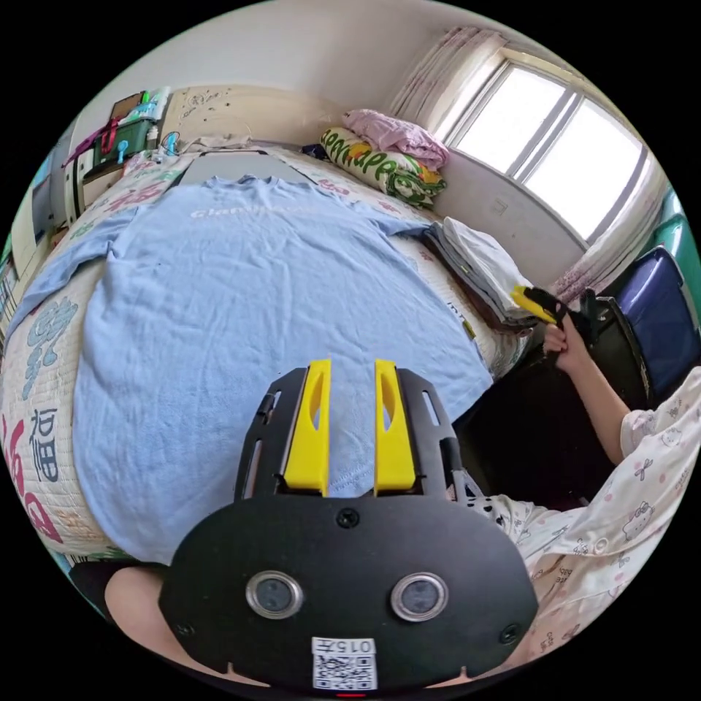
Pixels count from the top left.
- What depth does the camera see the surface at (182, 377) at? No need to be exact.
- 0.19 metres
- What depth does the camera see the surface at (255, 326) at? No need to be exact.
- 0.27 metres
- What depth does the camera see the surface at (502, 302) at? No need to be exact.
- 0.58 metres
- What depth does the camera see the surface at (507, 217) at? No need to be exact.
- 1.18 metres
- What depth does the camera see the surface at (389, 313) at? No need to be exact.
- 0.39 metres
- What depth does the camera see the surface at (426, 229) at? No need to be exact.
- 0.77 metres
